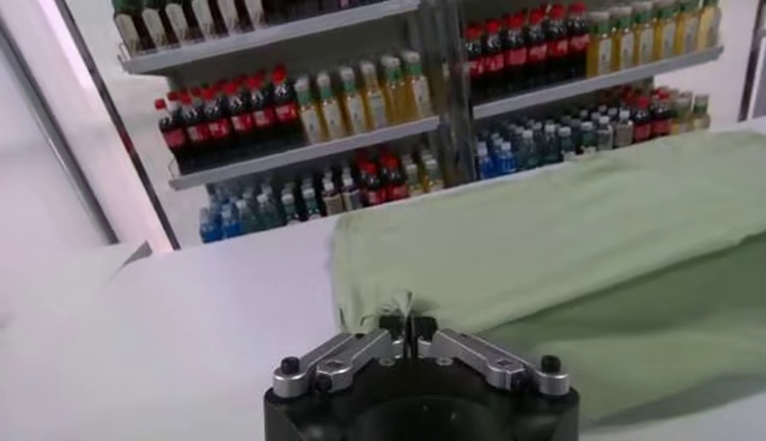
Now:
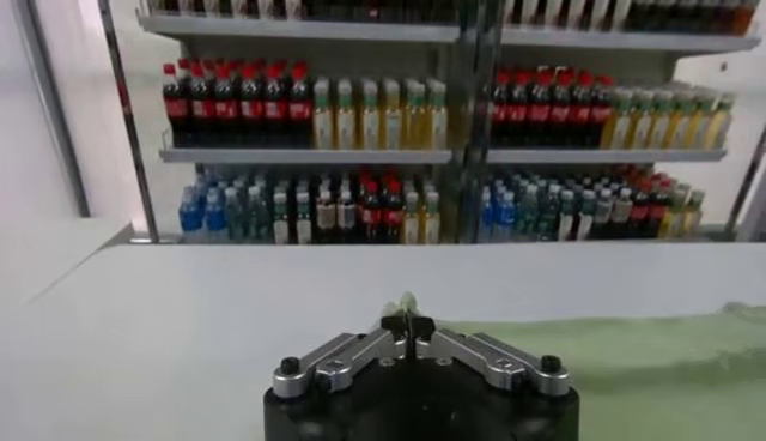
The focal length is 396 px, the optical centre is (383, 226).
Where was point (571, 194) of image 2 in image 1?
[568, 130]
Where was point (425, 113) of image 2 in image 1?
[405, 85]
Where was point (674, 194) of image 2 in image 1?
[676, 105]
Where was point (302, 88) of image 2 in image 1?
[283, 90]
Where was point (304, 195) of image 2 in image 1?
[310, 191]
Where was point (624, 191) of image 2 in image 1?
[622, 114]
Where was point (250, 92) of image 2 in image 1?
[237, 107]
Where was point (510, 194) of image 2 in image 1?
[507, 144]
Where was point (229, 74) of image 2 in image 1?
[215, 95]
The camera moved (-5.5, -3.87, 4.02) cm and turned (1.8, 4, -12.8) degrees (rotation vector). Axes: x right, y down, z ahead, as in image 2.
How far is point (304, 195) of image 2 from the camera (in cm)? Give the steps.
Same point in image 1: (310, 191)
Lens distortion: small
With the camera's turn undone = (310, 191) rotated by (-1.8, -4, 12.8) degrees = (290, 184)
Disparity in x = 290 − 304 = -14 px
Pixels from centre = 290 − 383 = -93 px
Depth = (focal length × move right − pixels from centre × move ahead) ÷ disparity = (396 × (-5.5) − (-93) × 4.02) ÷ (-14) = (-2178 − (-373.86)) ÷ (-14) = -1804.14 ÷ (-14) = 128.9 cm
